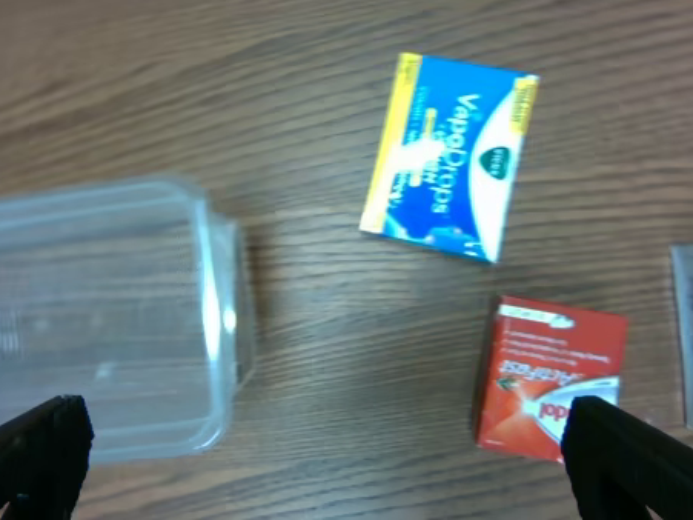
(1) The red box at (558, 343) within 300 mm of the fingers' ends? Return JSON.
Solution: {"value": true}
